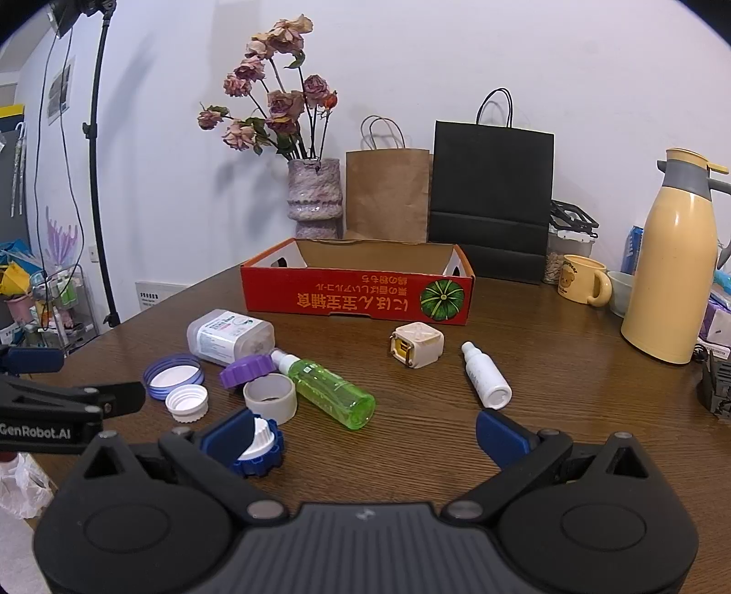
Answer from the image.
Q: Now determine: the point at [318, 288] or the point at [445, 439], which is farther from the camera?
A: point at [318, 288]
Q: Now determine: the point at [598, 102] or the point at [266, 474], which is farther from the camera?
A: point at [598, 102]
Q: Now determine: the point at [499, 308] or the point at [469, 381], which is farther from the camera?
A: point at [499, 308]
Q: Give the depth of the point at [570, 267] relative to the camera. (in inches) Just the number.
A: 22.1
Q: Length of the straight line joining the point at [469, 381] and the point at [598, 102] in inches? Just the number.
A: 30.2
